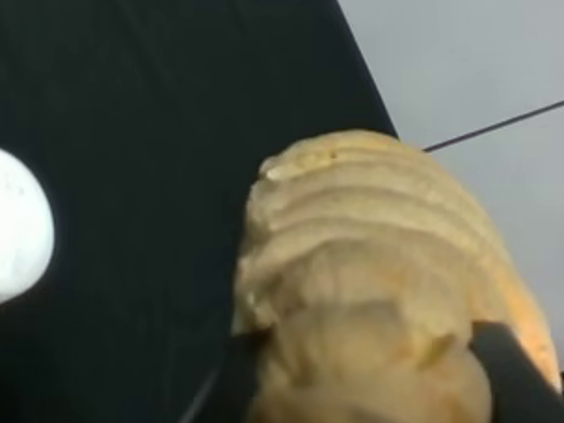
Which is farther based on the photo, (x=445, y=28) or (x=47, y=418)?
(x=445, y=28)

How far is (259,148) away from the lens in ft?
2.101

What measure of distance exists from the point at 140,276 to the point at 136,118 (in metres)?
0.080

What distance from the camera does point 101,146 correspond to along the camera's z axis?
511mm

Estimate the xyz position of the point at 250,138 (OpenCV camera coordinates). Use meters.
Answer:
(-0.018, -0.041, 0.635)

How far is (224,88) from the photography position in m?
0.624

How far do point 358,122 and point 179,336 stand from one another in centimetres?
28.8

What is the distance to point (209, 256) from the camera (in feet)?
1.849

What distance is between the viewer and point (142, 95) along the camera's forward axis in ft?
1.812

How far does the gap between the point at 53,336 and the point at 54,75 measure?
11.7 centimetres

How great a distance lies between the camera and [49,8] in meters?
0.506

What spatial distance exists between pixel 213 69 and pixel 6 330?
9.24 inches

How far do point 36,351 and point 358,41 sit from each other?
0.442 meters

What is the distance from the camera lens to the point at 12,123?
1.515ft

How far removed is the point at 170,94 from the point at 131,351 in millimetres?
146

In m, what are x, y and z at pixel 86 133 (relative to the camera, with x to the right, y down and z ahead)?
(-0.087, -0.035, 0.504)

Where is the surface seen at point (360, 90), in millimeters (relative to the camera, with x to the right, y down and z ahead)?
(55, -84, 785)

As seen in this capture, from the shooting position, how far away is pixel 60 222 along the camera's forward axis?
18.60 inches

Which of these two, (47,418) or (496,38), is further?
(496,38)

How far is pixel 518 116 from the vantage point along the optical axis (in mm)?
785
